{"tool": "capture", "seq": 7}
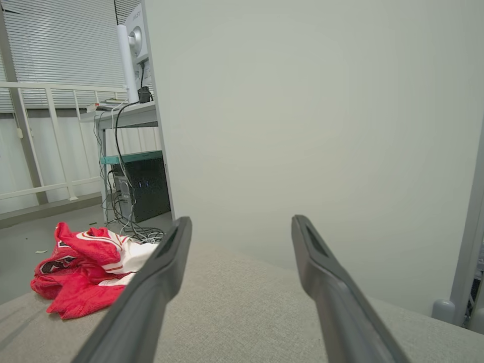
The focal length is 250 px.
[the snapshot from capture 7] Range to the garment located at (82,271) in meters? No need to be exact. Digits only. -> 0.4
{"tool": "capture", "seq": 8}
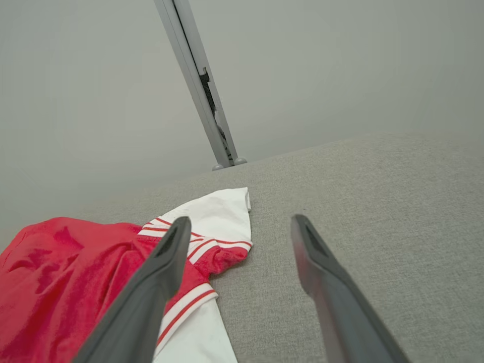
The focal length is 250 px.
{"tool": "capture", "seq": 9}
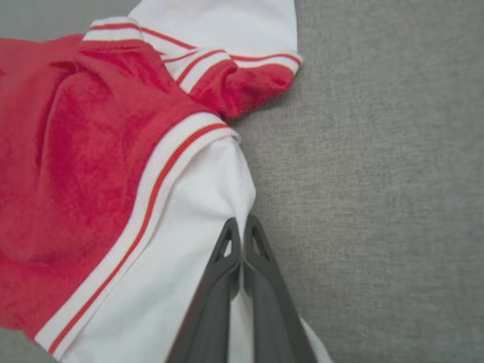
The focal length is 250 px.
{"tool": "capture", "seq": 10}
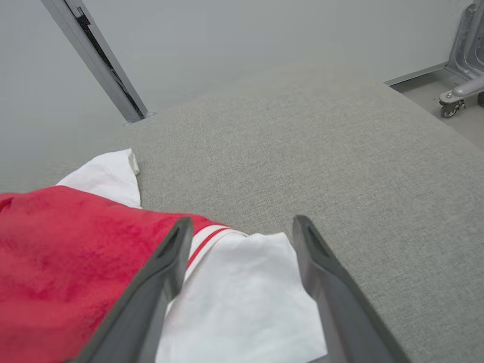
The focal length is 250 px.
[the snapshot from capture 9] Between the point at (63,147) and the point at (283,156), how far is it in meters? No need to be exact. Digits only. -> 0.1
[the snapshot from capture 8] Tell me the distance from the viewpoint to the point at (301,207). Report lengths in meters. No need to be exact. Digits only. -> 0.3
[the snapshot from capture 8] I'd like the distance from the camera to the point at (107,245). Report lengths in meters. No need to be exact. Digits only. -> 0.3
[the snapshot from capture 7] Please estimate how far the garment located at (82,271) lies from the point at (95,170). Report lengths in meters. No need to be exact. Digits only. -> 2.3
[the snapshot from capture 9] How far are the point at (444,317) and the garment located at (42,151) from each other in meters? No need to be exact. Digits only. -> 0.2
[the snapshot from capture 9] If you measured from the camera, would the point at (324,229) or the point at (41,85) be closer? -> point at (324,229)
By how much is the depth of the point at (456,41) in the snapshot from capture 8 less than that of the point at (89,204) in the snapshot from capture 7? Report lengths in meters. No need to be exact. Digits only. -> 1.7
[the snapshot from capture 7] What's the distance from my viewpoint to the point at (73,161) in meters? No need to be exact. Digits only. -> 2.2
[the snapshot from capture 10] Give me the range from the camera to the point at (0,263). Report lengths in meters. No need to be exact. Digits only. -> 0.2
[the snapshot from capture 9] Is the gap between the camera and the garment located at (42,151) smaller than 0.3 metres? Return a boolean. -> True
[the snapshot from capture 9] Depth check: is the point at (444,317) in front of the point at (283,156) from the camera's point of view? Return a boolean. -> True
